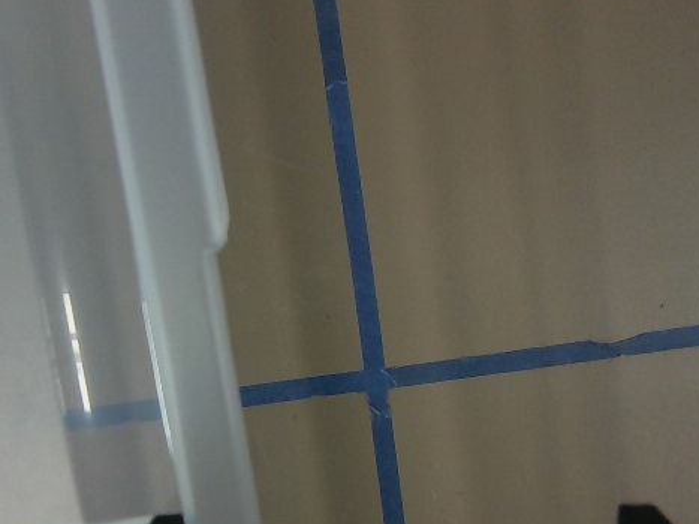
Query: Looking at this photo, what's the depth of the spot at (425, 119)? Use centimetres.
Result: Approximately 31.2 cm
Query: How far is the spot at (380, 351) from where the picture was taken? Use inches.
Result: Approximately 12.7 in
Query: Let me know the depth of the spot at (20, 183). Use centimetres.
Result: Approximately 31.1 cm
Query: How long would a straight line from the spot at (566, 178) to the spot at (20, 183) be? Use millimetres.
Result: Approximately 245 mm
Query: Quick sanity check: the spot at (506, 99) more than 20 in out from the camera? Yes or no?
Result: No
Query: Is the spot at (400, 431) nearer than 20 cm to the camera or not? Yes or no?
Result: No
